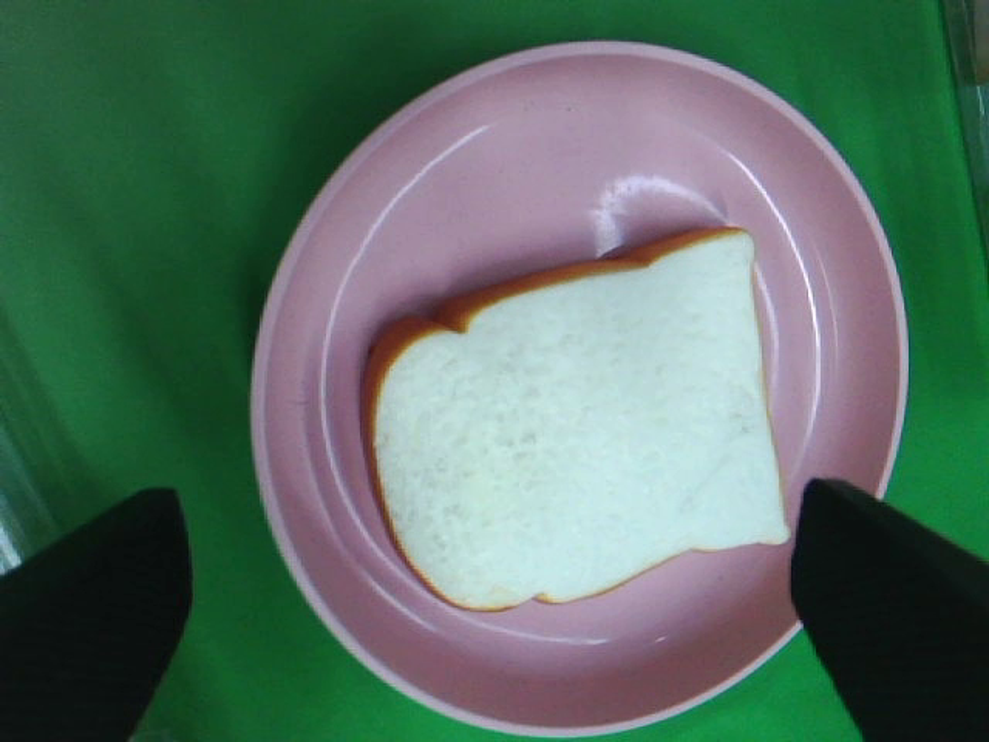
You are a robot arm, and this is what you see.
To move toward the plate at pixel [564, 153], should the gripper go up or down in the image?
up

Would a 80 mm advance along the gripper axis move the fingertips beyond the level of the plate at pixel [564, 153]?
No

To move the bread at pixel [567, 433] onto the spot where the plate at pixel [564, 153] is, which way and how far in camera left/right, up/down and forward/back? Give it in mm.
left: 0 / up: 84 / forward: 5

